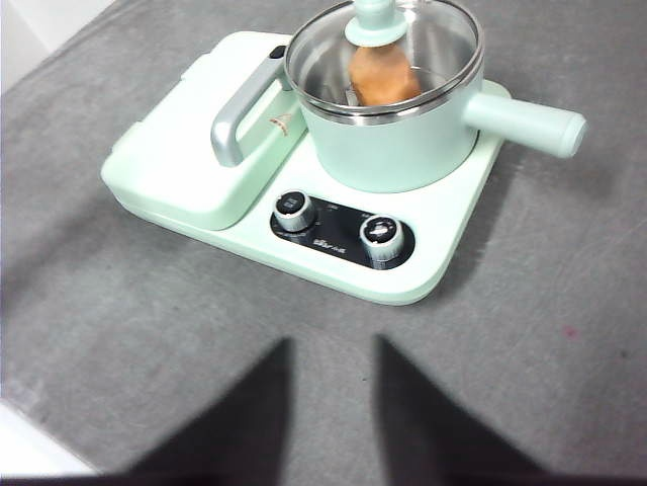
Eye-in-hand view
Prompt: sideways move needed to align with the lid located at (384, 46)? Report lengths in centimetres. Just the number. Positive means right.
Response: 4.1

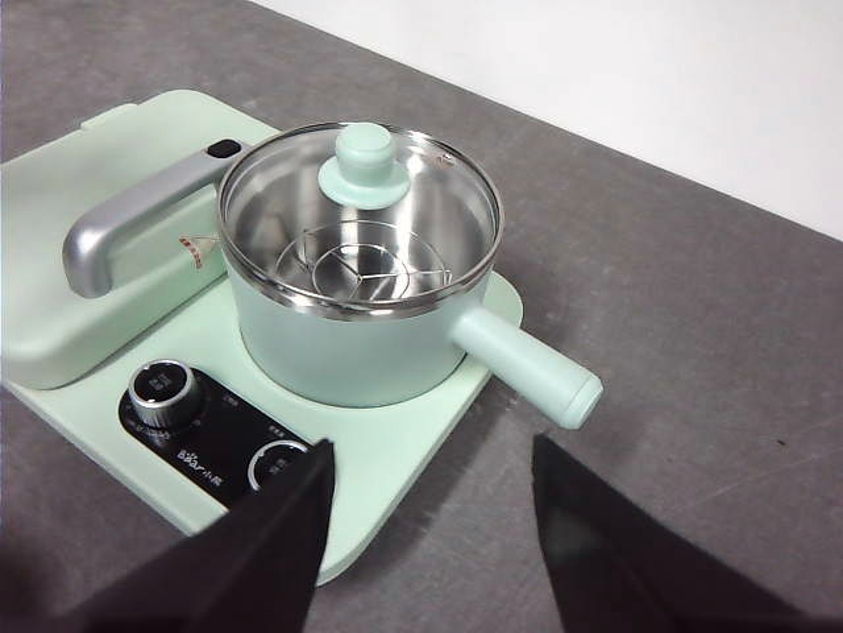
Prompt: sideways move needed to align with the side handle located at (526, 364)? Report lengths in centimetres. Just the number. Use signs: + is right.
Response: 4.8

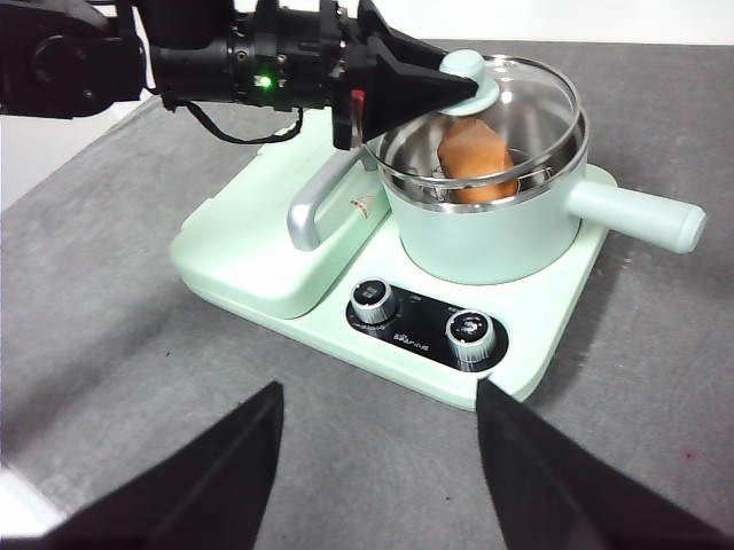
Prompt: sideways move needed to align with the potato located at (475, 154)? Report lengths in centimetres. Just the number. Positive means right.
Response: 7.3

